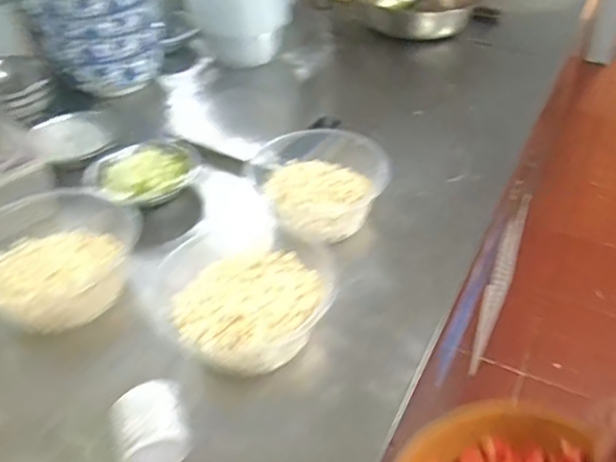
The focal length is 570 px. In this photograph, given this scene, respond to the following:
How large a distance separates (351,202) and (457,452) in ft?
1.09

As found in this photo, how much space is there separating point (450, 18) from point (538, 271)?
80.4 cm

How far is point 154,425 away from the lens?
49.5 centimetres

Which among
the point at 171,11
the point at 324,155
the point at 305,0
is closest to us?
the point at 324,155

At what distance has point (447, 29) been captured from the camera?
1.08 meters

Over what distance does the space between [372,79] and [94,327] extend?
76.5 centimetres

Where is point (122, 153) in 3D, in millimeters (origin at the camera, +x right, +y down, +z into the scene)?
(-235, -104, 792)

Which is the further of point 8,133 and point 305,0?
point 305,0

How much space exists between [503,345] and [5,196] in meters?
1.15

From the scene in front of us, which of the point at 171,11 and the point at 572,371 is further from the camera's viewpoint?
the point at 572,371

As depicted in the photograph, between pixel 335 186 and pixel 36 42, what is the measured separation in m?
0.54

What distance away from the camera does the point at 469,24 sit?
43.02 inches

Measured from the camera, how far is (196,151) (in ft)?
2.66

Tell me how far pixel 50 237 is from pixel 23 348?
4.58 inches

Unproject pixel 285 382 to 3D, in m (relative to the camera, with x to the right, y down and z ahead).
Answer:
(-0.017, 0.148, 0.582)

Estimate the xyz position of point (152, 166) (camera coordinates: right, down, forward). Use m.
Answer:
(-0.190, -0.084, 0.766)

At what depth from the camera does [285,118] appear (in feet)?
3.31

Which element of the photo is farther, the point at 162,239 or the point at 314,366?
the point at 162,239

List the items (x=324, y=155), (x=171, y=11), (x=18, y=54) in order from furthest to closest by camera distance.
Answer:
(x=171, y=11) > (x=18, y=54) > (x=324, y=155)

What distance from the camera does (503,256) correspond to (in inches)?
45.06

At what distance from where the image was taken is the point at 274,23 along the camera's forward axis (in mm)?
1040

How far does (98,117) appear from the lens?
0.91 metres

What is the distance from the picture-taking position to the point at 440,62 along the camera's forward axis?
1110 millimetres
